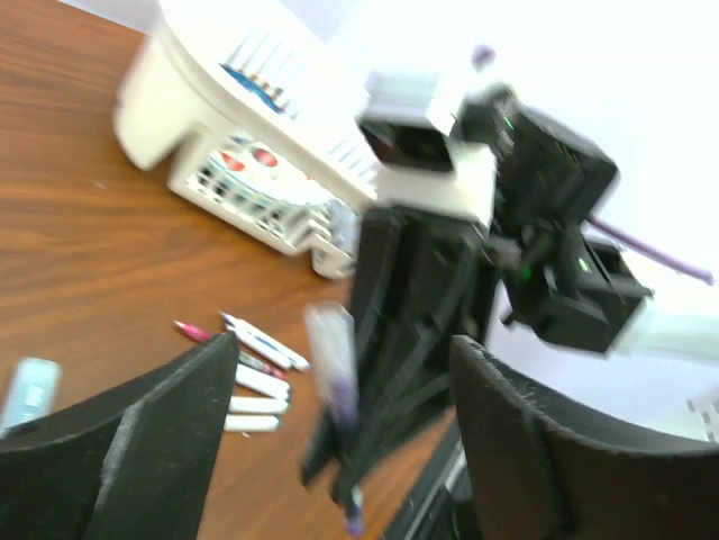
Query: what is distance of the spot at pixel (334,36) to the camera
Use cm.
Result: 83.9 cm
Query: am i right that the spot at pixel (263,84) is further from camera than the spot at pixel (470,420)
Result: yes
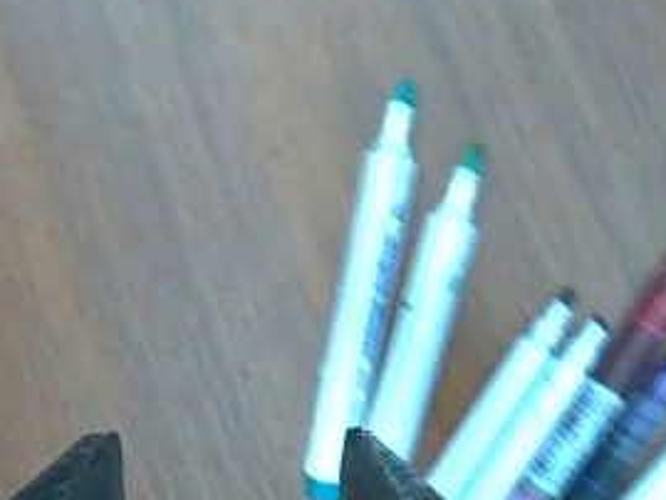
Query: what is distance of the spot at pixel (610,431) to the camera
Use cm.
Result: 24.7 cm
